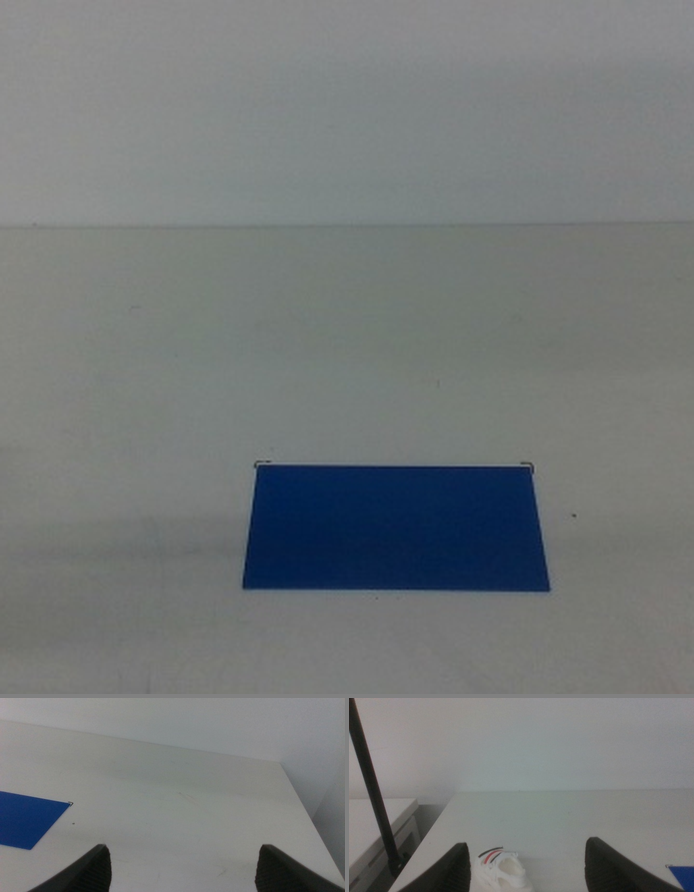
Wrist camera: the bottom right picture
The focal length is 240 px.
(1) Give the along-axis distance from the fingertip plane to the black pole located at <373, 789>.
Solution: 30.8 cm
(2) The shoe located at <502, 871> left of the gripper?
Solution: yes
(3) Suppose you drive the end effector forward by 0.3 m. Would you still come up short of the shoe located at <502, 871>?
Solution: no
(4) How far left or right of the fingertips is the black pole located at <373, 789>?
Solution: left by 26.5 cm
